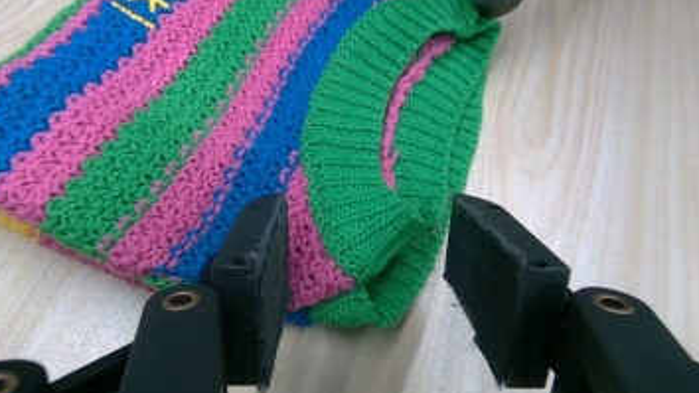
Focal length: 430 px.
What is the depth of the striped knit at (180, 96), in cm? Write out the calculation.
True span ≈ 12.4 cm
Edges: (13, 56), (466, 166)
Span in the image = √((466 - 13)² + (166 - 56)²) = 466 px
Depth = focal length · true span / span in the image = 430 · 12.4 / 466 = 11.4 cm
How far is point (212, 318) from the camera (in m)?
0.062
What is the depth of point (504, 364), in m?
0.071
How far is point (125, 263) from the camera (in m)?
0.101
